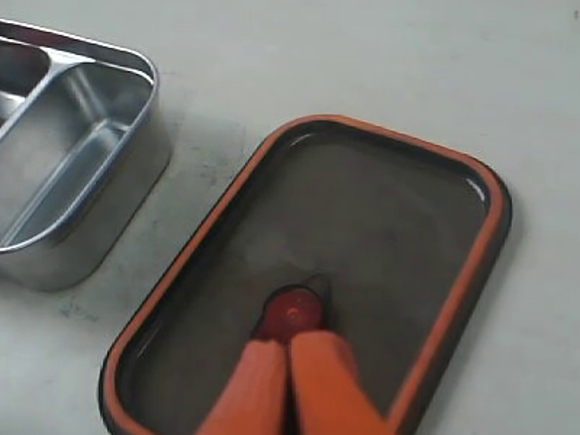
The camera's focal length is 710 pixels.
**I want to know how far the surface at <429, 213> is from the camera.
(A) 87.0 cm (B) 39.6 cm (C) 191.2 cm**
(B) 39.6 cm

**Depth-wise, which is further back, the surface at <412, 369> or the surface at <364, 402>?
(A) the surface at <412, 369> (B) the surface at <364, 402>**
(A) the surface at <412, 369>

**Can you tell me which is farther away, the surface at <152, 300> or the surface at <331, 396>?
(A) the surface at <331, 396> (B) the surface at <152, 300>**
(B) the surface at <152, 300>

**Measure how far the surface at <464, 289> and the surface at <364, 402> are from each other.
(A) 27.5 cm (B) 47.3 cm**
(A) 27.5 cm

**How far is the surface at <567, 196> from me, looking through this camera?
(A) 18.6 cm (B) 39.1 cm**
(B) 39.1 cm

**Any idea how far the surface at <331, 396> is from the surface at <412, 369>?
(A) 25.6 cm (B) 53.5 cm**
(A) 25.6 cm

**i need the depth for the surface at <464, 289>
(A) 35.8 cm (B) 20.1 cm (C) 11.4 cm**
(A) 35.8 cm

